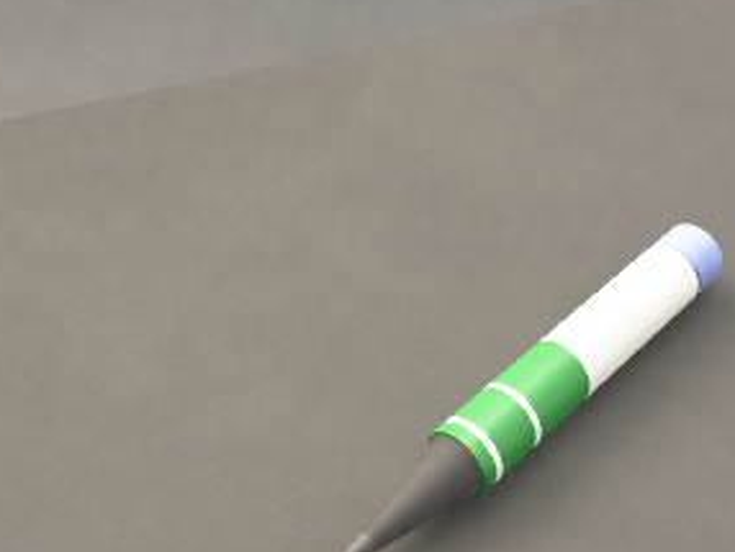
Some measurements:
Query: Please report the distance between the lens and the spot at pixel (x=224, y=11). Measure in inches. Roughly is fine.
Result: Looks like 10 inches.
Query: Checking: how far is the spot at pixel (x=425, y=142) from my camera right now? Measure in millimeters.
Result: Somewhere near 234 millimeters.
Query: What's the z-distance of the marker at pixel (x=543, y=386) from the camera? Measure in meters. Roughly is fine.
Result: The marker at pixel (x=543, y=386) sits about 0.18 meters away.
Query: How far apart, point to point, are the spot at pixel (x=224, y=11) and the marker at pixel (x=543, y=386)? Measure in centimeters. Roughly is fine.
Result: They're about 13 centimeters apart.
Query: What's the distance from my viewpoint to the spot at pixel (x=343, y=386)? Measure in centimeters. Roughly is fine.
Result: Depth: 19 centimeters.
